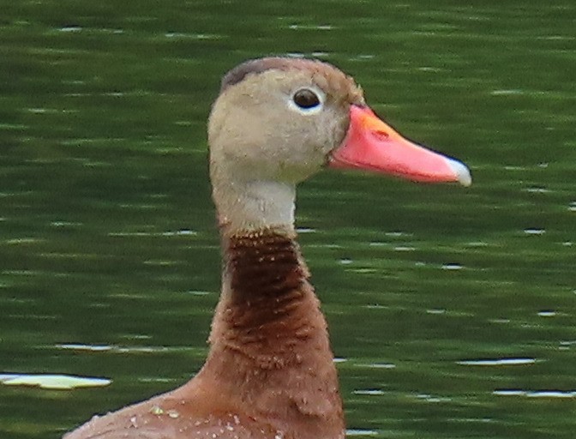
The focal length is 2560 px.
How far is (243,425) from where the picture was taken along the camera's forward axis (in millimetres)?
8648

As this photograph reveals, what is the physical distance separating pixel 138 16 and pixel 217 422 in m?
12.7

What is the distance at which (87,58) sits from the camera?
63.4ft

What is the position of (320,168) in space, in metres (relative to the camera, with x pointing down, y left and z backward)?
(-0.18, -0.12, -9.27)

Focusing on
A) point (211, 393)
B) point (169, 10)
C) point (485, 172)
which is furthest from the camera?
point (169, 10)

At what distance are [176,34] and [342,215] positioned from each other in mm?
5761

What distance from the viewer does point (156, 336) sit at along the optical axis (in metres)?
12.8

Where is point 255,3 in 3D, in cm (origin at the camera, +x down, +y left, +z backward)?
(-180, 27, -2141)

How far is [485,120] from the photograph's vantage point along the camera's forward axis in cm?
1752

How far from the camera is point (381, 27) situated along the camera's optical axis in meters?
20.6

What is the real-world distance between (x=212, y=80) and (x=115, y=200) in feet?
11.8

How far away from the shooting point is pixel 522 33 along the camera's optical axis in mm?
20438

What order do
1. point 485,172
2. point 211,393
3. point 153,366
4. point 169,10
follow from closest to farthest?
point 211,393
point 153,366
point 485,172
point 169,10

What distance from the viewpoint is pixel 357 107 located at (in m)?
9.34

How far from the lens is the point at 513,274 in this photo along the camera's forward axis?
13.9 m

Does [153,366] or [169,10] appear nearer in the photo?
[153,366]

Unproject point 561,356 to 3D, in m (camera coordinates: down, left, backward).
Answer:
(0.67, -1.34, -12.53)

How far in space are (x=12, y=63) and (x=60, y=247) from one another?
4926mm

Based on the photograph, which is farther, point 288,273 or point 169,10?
point 169,10

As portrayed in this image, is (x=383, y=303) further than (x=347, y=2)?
No

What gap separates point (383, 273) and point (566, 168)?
8.50 ft

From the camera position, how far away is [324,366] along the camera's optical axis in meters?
9.05

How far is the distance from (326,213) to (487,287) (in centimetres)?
158
